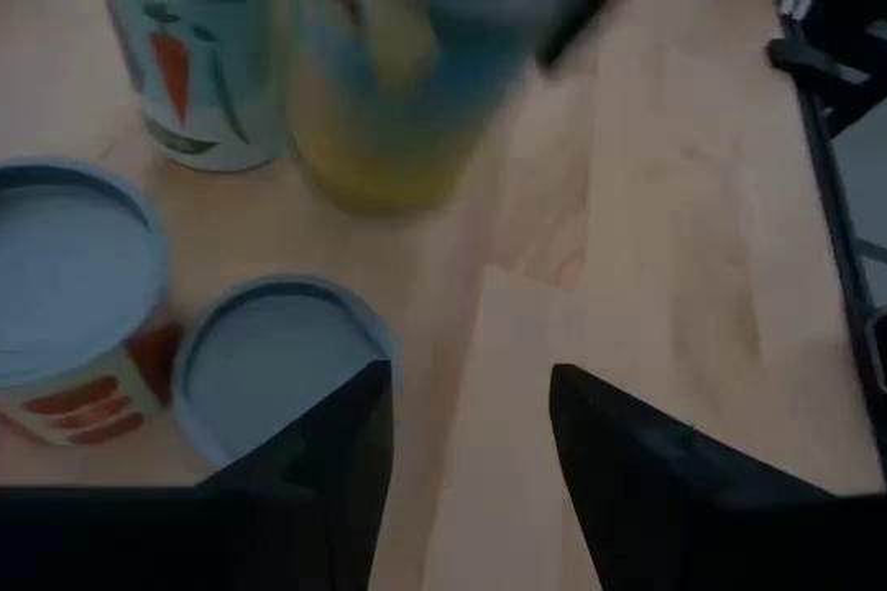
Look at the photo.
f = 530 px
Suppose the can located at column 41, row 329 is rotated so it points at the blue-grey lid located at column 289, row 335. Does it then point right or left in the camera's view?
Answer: right
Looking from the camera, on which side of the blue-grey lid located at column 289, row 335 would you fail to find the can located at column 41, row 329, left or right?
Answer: right
